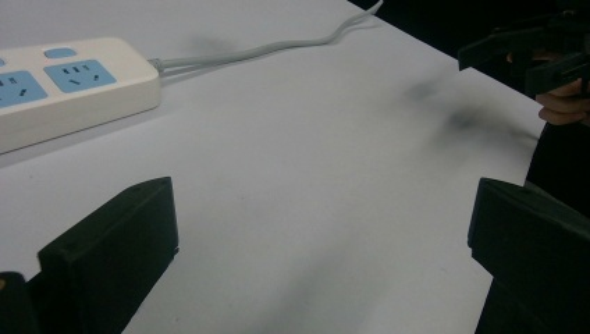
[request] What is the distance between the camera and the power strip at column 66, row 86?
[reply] It's roughly 198 mm from the lens.
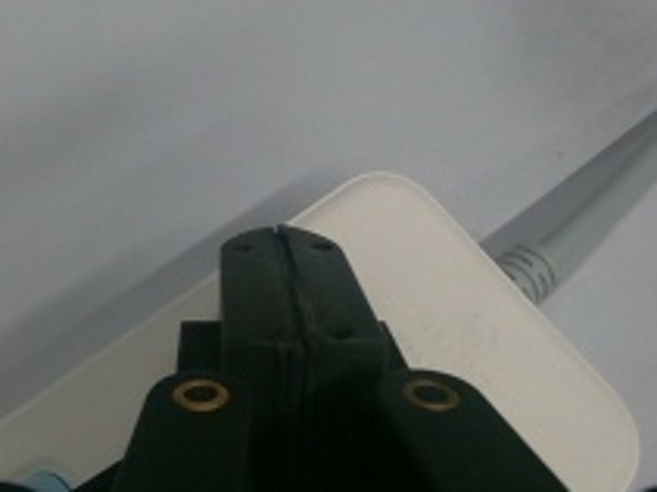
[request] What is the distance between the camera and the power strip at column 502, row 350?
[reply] It's roughly 124 mm from the lens.
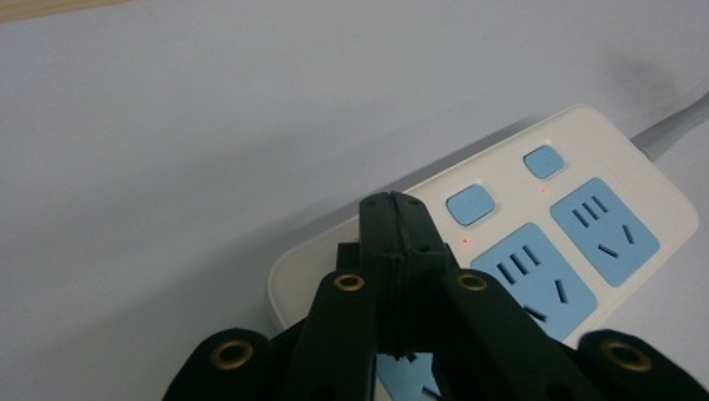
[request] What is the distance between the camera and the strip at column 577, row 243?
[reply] It's roughly 128 mm from the lens.
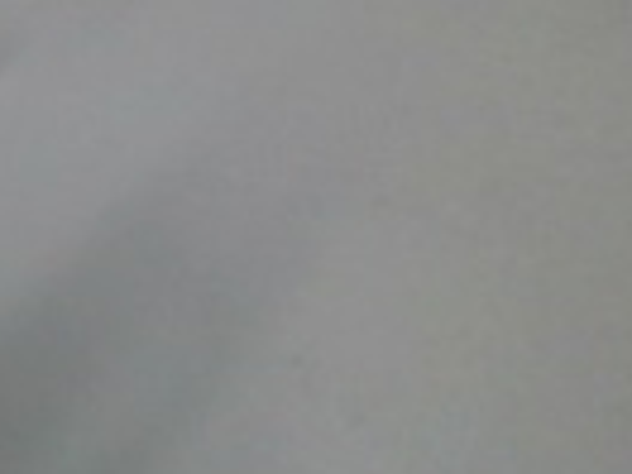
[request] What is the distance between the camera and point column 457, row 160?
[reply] It's roughly 293 mm from the lens.
